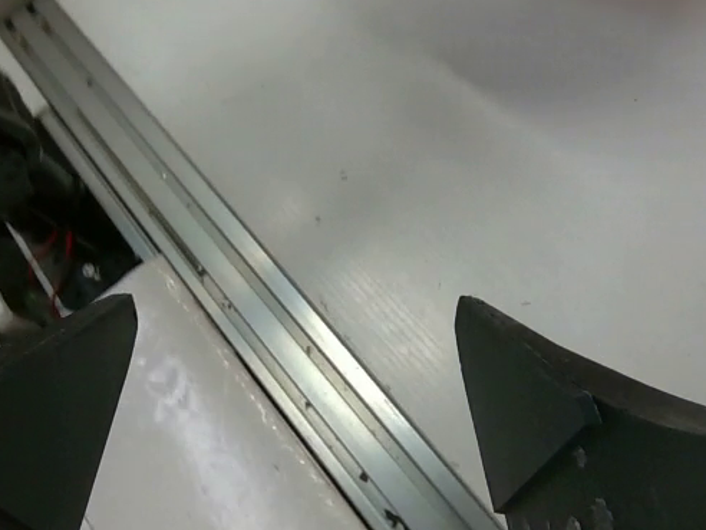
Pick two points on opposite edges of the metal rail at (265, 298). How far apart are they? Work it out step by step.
Physical size ≈ 6.3 cm
Edges: (224, 333), (289, 278)
Size in pixels = √((289 − 224)² + (333 − 278)²) = 85 px
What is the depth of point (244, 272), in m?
0.439
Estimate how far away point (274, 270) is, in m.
0.429
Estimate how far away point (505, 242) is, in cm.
39.6
